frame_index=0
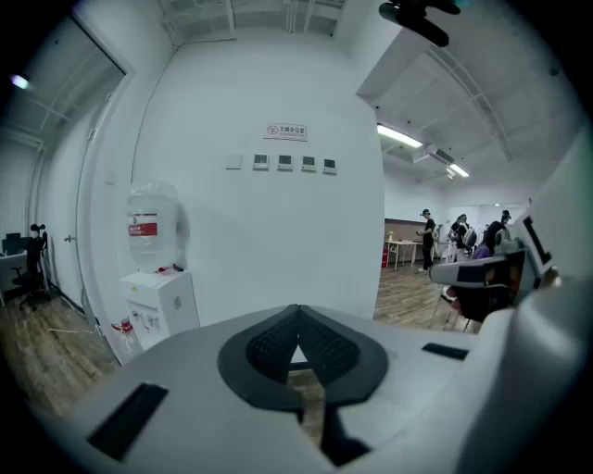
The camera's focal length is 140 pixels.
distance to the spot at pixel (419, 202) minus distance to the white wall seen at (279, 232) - 2629 mm
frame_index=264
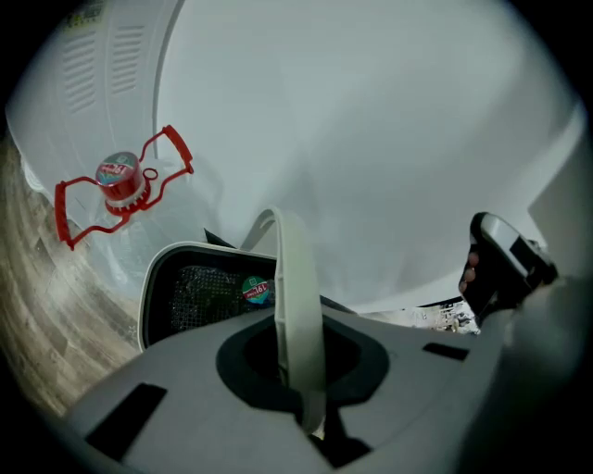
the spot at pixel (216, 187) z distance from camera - 311 mm
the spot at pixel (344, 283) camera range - 519 mm
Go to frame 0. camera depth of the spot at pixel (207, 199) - 679 mm
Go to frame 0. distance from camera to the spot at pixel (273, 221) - 741 mm
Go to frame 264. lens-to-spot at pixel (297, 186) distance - 261 mm
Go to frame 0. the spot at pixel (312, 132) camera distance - 729 mm
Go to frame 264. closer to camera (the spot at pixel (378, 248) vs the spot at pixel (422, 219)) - the spot at pixel (422, 219)
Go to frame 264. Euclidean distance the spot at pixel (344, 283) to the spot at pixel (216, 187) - 535 mm
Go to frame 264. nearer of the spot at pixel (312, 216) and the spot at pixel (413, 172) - the spot at pixel (413, 172)
